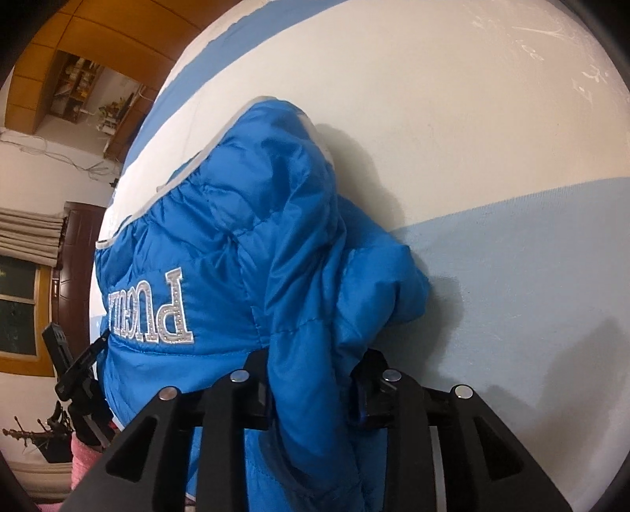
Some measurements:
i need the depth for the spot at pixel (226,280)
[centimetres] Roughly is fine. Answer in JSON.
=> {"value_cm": 12}
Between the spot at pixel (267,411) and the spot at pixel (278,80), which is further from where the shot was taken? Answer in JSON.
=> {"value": "spot at pixel (278,80)"}
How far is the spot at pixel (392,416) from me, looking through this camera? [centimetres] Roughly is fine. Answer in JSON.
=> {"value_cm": 7}
